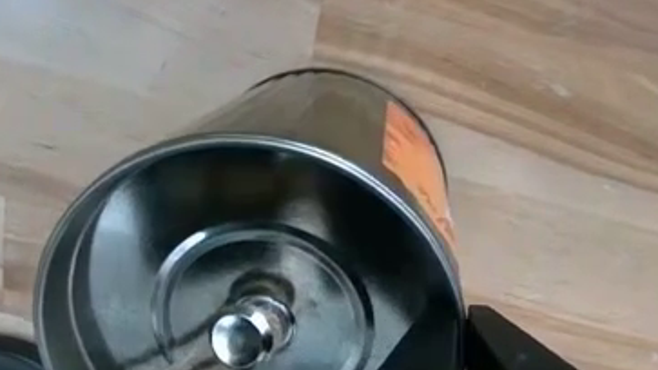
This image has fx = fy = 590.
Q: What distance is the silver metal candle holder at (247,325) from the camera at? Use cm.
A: The silver metal candle holder at (247,325) sits about 10.2 centimeters away.
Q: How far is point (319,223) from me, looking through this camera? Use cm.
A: The depth is 10.3 centimeters.
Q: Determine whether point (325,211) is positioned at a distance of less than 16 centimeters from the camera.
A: Yes.
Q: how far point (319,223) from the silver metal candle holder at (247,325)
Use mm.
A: I get 21 millimeters.
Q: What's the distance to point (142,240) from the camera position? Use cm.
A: That's 11.1 centimeters.
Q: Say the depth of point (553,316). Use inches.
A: I'd estimate 7.3 inches.
